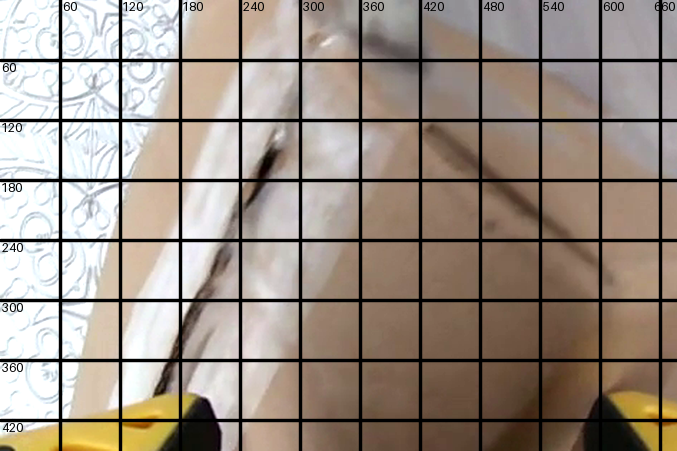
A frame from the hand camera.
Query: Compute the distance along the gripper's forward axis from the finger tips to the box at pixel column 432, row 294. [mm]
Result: 8 mm
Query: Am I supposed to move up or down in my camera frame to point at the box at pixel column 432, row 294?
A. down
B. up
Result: B
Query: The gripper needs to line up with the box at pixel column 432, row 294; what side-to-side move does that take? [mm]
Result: right: 3 mm
